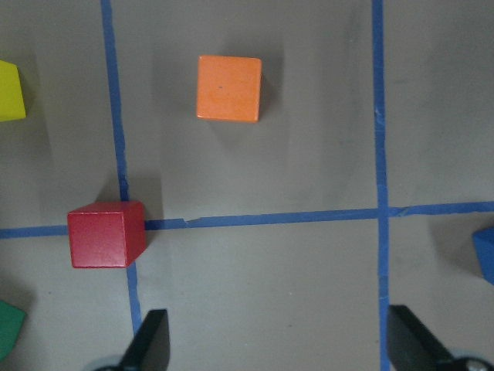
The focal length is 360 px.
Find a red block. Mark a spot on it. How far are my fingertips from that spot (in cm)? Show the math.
Where the fingertips would meet: pixel (275, 317), depth ≈ 16.0 cm
Red block: pixel (106, 233), depth ≈ 29.9 cm
Ahead = object depth - fingertip depth = 29.9 - 16.0 = 13.9 cm
Right of the fingertips ≈ -13.2 cm
Down from the fingertips ≈ -1.8 cm
Total distance = √(ahead² + right² + down²) = √(13.9² + (-13.2)² + (-1.8)²) = 19.3 cm
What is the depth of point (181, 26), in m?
0.32
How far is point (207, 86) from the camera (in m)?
0.28
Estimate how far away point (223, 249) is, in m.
0.35
